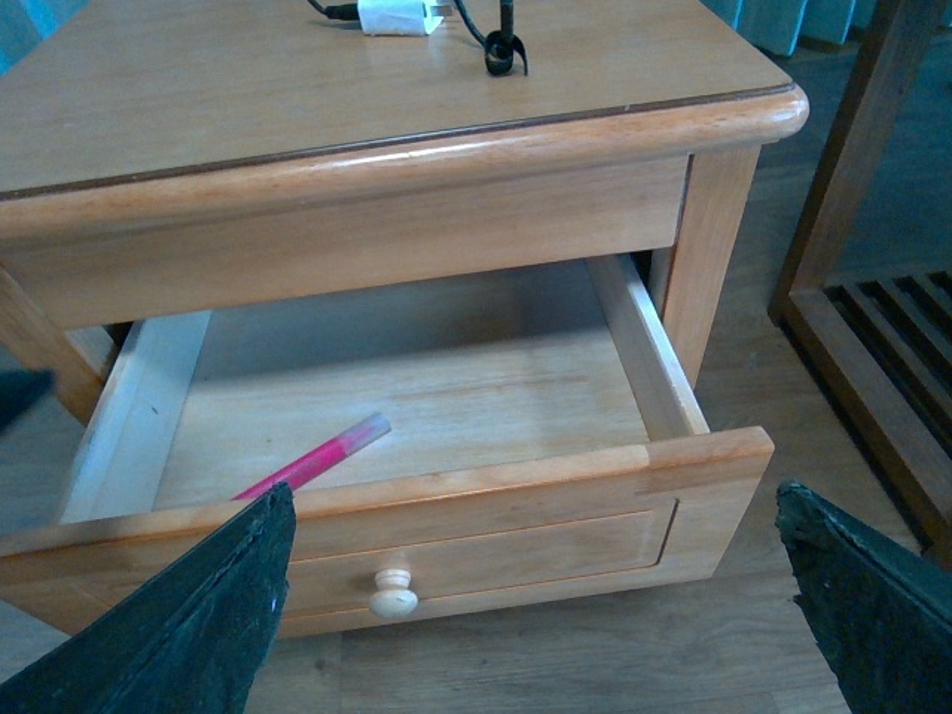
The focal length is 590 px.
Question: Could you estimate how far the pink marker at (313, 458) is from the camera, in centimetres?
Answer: 39.4 centimetres

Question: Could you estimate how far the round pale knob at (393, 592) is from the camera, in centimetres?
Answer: 29.3 centimetres

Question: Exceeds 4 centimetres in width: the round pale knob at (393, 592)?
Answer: No

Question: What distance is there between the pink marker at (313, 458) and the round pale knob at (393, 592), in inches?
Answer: 5.2 inches

